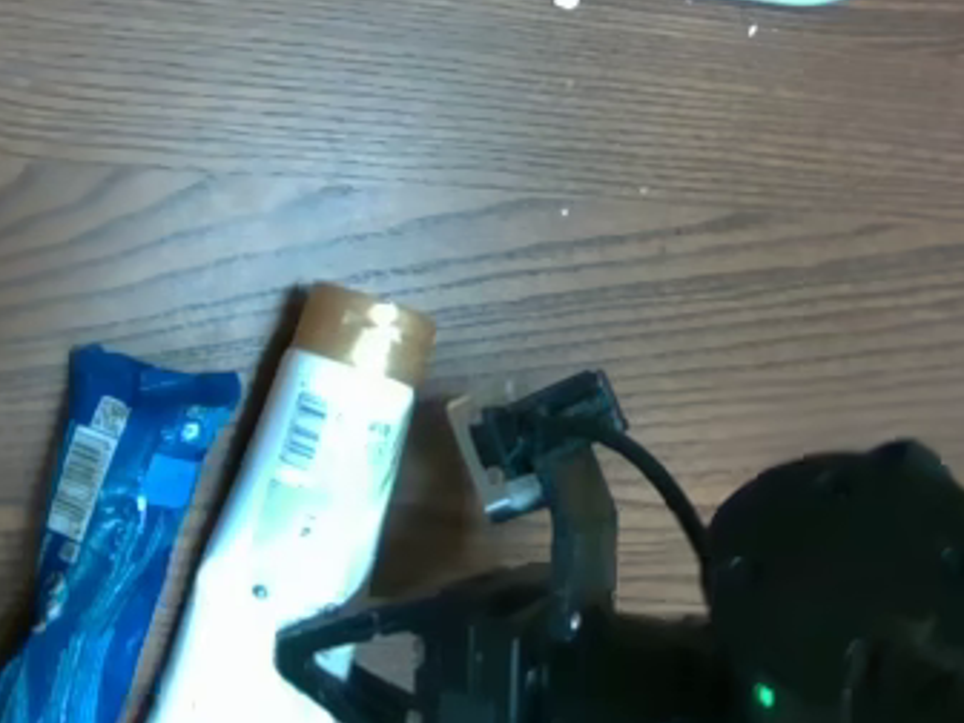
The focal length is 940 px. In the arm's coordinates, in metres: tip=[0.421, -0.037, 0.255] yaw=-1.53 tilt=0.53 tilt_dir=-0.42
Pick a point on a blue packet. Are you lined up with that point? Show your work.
Blue packet: at (136, 483)
Going straight down, the gripper lands at: (177, 446)
Error right in the picture ~ -0.014 m
Error up in the picture ~ -0.012 m
Picture right, in the arm's axes = (cos(yaw), sin(yaw)) = (cos(-1.53), sin(-1.53)) = (0.041, -0.999)
Picture up, in the arm's axes = (-sin(yaw), cos(yaw)) = (0.999, 0.041)
Move = error right * picture right + error up * picture up = -0.014 * (0.041, -0.999) + (-0.012) * (0.999, 0.041) = (-0.013, 0.013) m
Goal = tip + move = (0.421, -0.037) + (-0.013, 0.013) = (0.408, -0.024) m
Distance to move = sqrt((-0.013)**2 + 0.013**2) = 0.018 m
Lined up (within 0.02 m)? 0.018 < 0.02, so yes
